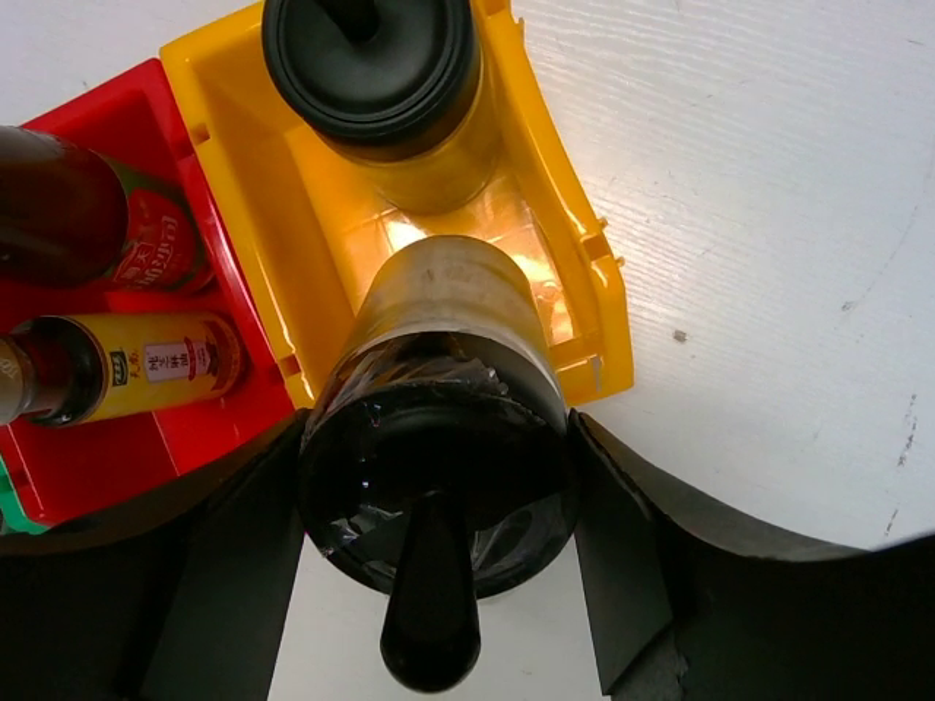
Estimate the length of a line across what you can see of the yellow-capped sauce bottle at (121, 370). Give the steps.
True size ≈ 3.7 cm
Endpoints: (118, 314), (124, 415)
Size in the image = √((124 - 118)² + (415 - 314)²) = 101 px
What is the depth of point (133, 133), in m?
0.215
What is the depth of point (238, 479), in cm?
9.5
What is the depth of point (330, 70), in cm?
15.6
